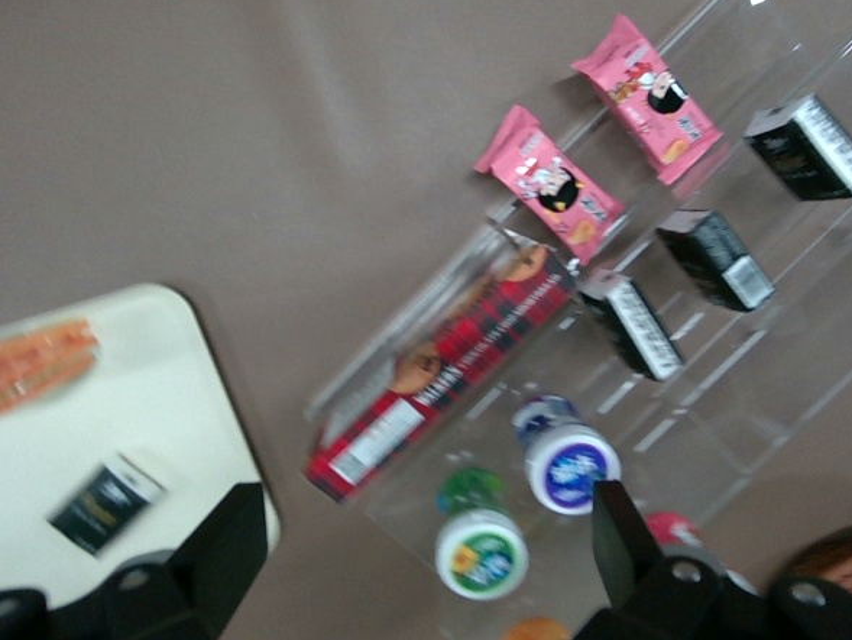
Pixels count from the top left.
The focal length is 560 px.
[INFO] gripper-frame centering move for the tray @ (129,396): 29.0 cm left, 7.7 cm down
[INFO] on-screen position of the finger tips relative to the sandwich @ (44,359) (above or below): below
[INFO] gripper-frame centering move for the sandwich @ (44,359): 33.8 cm left, 3.7 cm down
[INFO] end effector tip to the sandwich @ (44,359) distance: 44.7 cm
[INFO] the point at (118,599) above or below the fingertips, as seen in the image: below
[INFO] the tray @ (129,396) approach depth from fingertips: 32.1 cm
